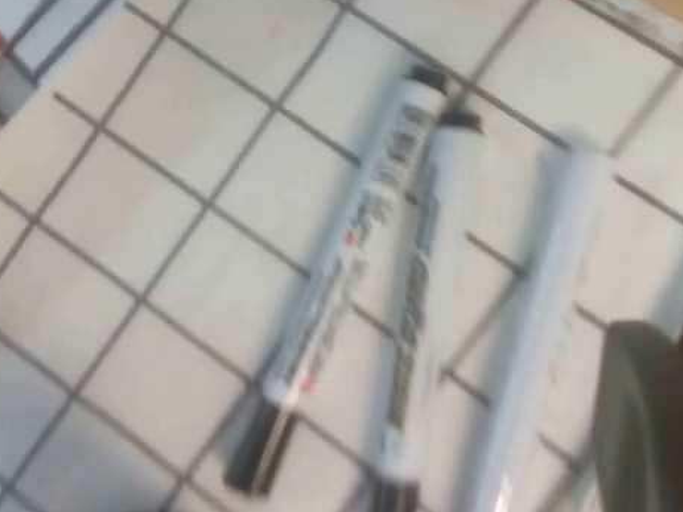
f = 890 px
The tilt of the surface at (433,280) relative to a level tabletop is 6°.
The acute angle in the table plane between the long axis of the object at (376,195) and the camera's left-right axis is 65°.
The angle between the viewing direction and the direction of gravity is 10°.
